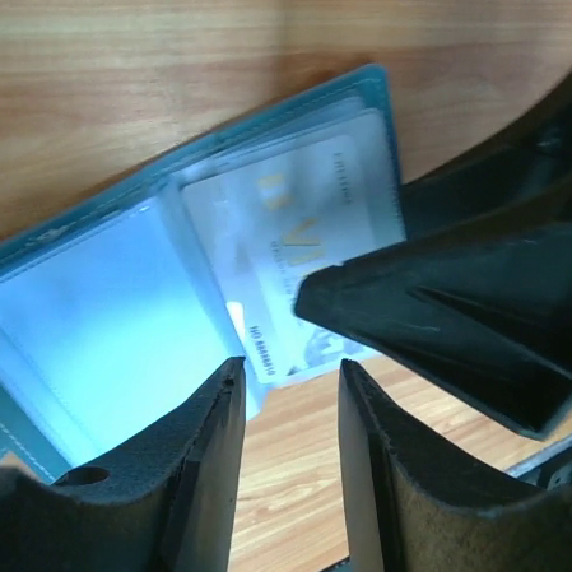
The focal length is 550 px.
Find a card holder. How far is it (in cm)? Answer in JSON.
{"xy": [73, 329], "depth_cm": 16.5}
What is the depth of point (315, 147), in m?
0.175
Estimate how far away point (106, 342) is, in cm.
17.2
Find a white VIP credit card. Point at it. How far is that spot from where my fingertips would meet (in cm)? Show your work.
Where the fingertips would meet: at (290, 368), depth ≈ 14.9 cm
White VIP credit card: at (294, 212), depth ≈ 18.0 cm
Forward = object depth - fingertip depth = 18.0 - 14.9 = 3.1 cm
Right of the fingertips ≈ 0.1 cm
Down from the fingertips ≈ -4.7 cm
Straight-line distance = √(forward² + right² + down²) = √(3.1² + 0.1² + (-4.7)²) = 5.6 cm
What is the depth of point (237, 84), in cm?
16.2
